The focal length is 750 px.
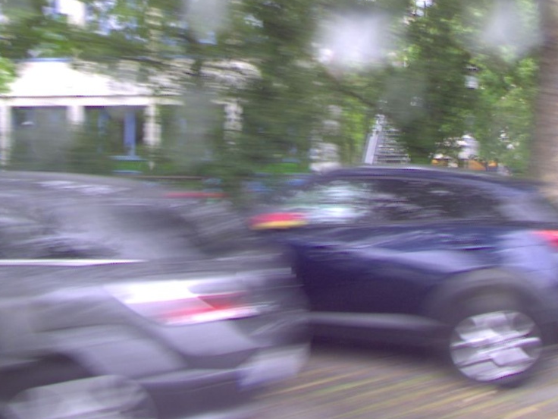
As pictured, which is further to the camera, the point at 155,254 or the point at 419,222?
the point at 419,222

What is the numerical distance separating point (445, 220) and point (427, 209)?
174 millimetres

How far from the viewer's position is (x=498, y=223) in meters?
5.45

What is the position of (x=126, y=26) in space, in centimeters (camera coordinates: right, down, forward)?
(-223, -257, 1090)

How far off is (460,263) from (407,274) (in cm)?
39

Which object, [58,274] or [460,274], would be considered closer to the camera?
[58,274]

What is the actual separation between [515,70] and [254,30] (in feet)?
22.4

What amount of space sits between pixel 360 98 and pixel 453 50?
208 cm

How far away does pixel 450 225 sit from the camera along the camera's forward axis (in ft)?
18.0

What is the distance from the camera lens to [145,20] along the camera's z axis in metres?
12.5

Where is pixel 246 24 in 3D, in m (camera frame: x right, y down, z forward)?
(-0.56, -2.97, 12.47)

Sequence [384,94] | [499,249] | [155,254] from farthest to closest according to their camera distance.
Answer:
[384,94], [499,249], [155,254]

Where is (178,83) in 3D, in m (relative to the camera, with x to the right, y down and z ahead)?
(-1.53, -1.85, 11.38)

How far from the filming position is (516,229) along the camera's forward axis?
5.38 metres

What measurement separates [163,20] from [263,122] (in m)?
3.69

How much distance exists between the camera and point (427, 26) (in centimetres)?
1595

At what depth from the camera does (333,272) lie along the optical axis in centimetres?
568

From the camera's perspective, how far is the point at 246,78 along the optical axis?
37.1 ft

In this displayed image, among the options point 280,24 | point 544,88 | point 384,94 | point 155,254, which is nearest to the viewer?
point 155,254

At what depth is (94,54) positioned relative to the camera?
11.5m

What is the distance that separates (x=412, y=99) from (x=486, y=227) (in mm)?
9026

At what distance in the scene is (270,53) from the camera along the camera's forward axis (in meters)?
11.1
